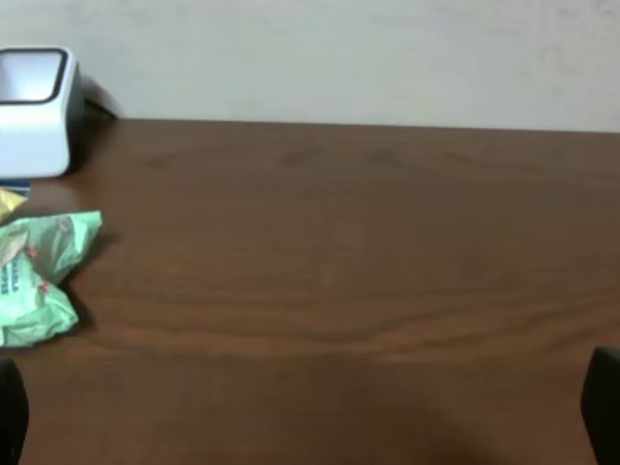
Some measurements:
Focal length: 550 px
- camera-to-surface at [322, 142] distance: 56.6 cm
- straight-line distance the surface at [432, 401] to the surface at [487, 150]: 34.1 cm
- camera depth of the surface at [17, 245]: 33.5 cm
- the surface at [534, 167] z distance from camera: 53.7 cm
- closer one (the surface at [487, 150], the surface at [216, 283]): the surface at [216, 283]
- the surface at [432, 401] camera depth: 29.8 cm
- the surface at [53, 384] depth estimate: 29.7 cm
- distance the surface at [216, 283] to the surface at [17, 245]: 12.7 cm
